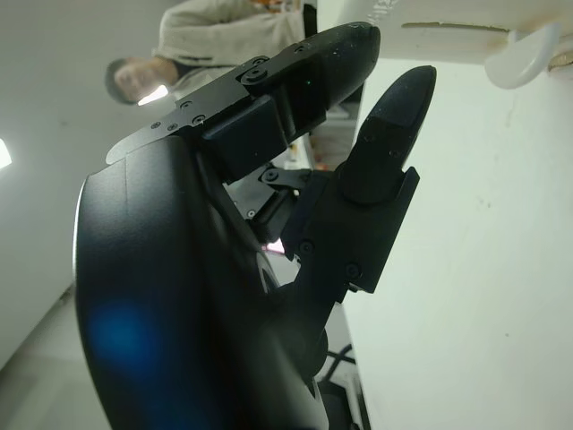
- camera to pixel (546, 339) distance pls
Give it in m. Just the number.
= 0.181
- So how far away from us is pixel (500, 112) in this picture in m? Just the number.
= 0.222
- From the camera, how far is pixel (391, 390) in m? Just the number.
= 0.432
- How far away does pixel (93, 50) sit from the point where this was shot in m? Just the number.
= 2.551
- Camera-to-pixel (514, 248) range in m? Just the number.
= 0.211
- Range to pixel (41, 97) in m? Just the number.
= 2.293
